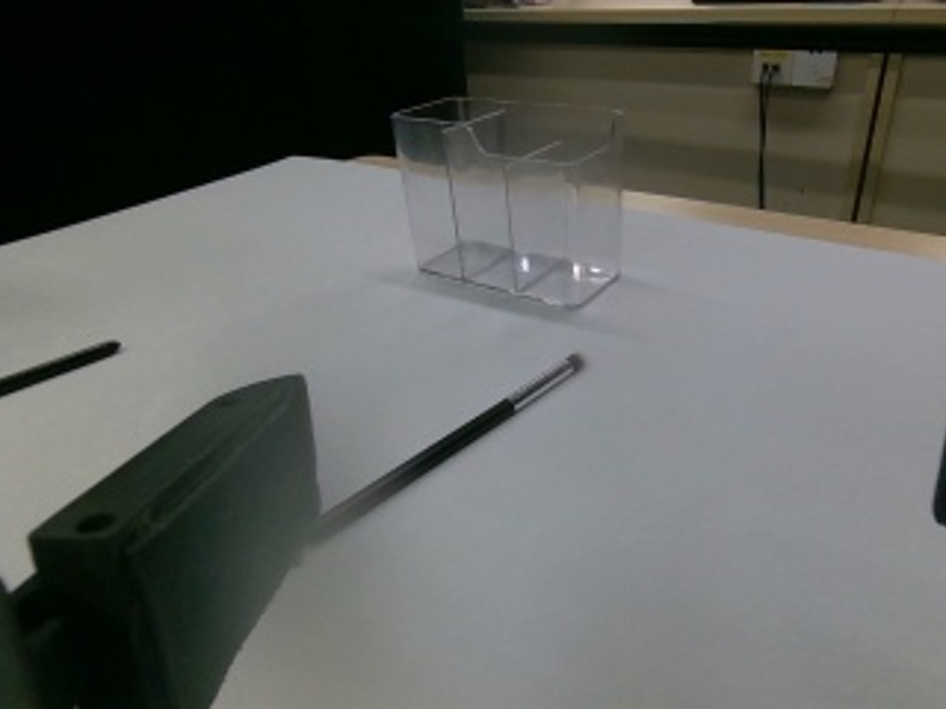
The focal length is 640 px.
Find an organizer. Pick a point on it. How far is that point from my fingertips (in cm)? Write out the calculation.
Where the fingertips would meet: pixel (617, 391), depth ≈ 11.2 cm
Organizer: pixel (509, 163), depth ≈ 34.2 cm
Forward = object depth − fingertip depth = 34.2 − 11.2 = 23.0 cm
Right of the fingertips ≈ -3.9 cm
Down from the fingertips ≈ -10.7 cm
Total distance = √(forward² + right² + down²) = √(23.0² + (-3.9)² + (-10.7)²) = 25.7 cm
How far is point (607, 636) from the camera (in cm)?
19.2
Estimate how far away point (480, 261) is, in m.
0.389
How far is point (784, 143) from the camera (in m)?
1.439
